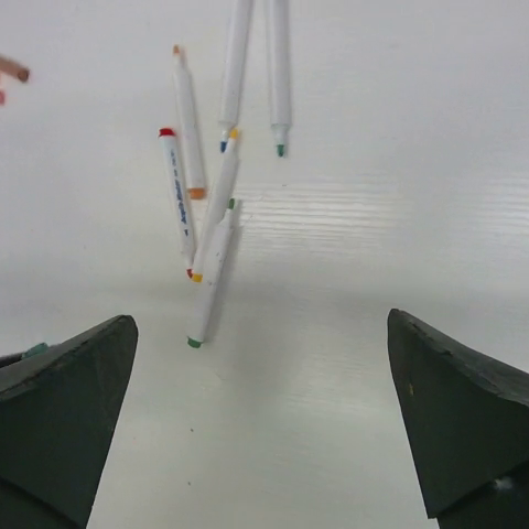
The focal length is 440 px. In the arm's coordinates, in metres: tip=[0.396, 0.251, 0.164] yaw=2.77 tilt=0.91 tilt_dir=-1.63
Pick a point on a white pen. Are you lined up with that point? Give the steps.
White pen: at (181, 76)
Going straight down, the gripper lands at: (347, 292)
Offset right in the picture ≈ -0.116 m
Offset up in the picture ≈ 0.152 m
Picture right, in the arm's axes = (cos(yaw), sin(yaw)) = (cos(2.77), sin(2.77)) = (-0.932, 0.363)
Picture up, in the arm's axes = (-sin(yaw), cos(yaw)) = (-0.363, -0.932)
Move = offset right * picture right + offset up * picture up = -0.116 * (-0.932, 0.363) + 0.152 * (-0.363, -0.932) = (0.053, -0.184) m
Target = tip + move = (0.396, 0.251) + (0.053, -0.184) = (0.449, 0.067) m
Length of the move = sqrt(0.053^2 + (-0.184)^2) = 0.191 m
Lined up (within 0.02 m)? 0.191 >= 0.02, so no
